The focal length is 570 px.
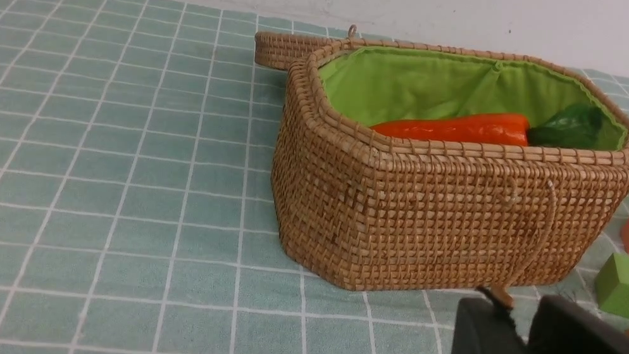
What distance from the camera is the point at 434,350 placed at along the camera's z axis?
15.87 inches

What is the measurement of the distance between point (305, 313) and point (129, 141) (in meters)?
0.24

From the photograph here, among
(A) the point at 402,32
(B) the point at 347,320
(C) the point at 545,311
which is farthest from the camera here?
(A) the point at 402,32

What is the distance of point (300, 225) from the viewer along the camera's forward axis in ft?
1.36

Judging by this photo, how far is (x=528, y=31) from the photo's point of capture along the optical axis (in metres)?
0.83

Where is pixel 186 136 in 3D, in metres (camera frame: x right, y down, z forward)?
(-0.123, -0.039, 0.544)

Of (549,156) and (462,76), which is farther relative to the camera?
(462,76)

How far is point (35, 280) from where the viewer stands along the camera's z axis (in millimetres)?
375

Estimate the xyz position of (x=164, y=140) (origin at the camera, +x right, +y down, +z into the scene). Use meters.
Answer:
(-0.141, -0.034, 0.531)

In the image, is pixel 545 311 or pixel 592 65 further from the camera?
pixel 592 65

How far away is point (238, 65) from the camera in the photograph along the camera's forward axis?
2.249 ft

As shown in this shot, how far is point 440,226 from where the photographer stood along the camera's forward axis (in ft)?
1.30

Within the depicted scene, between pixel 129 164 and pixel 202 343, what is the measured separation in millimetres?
195

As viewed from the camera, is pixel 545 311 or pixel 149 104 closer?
pixel 545 311

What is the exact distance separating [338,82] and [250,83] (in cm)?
21.2

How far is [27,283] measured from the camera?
1.221 ft

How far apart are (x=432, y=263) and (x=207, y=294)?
164 mm

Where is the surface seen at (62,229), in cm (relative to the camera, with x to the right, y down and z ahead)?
(-18.6, 3.9, 41.7)

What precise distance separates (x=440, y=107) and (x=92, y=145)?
0.31 meters

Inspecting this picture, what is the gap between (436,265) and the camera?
0.42 metres

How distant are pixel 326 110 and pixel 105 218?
7.59 inches

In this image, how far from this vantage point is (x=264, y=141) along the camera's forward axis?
56.6 centimetres

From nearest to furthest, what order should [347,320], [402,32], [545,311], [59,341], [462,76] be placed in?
[545,311], [59,341], [347,320], [462,76], [402,32]
